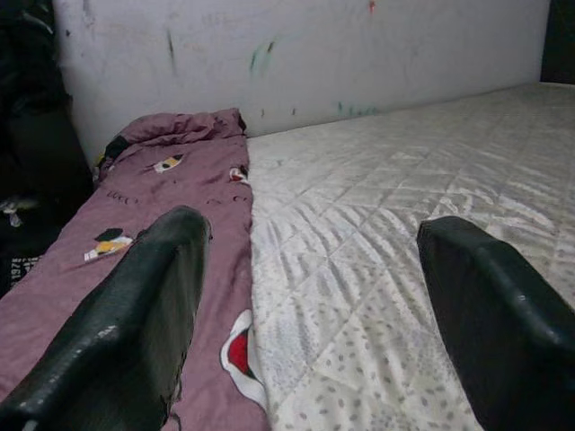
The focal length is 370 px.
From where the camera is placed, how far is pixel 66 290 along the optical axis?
592 mm

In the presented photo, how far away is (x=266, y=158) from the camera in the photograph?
45.25 inches

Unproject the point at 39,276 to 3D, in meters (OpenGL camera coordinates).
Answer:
(-0.446, -0.118, -0.660)

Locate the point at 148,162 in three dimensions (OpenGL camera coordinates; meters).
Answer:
(-0.450, 0.158, -1.195)

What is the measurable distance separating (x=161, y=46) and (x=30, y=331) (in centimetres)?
108.6

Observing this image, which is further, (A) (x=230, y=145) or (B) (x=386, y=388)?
(A) (x=230, y=145)

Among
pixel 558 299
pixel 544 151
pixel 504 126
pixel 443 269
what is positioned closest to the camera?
pixel 558 299

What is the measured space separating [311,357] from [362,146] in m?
0.800

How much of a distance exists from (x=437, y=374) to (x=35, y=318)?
546mm

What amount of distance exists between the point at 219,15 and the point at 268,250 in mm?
1014

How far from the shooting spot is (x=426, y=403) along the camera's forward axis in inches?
13.54

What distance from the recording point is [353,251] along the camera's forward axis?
597 mm

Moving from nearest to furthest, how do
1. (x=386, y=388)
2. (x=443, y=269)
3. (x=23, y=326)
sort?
(x=443, y=269)
(x=386, y=388)
(x=23, y=326)

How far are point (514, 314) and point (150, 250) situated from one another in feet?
0.221

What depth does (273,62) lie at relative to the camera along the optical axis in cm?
137.4

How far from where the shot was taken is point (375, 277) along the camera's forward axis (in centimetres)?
52.7

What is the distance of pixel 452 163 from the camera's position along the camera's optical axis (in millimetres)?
871

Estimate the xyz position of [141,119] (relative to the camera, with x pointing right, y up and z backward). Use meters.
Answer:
(-0.530, 0.331, -1.338)

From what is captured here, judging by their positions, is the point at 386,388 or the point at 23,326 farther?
the point at 23,326

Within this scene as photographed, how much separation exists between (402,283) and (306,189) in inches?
15.85

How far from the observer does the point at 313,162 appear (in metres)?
1.031

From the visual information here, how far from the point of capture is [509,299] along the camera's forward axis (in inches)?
2.52

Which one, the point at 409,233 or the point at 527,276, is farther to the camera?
the point at 409,233
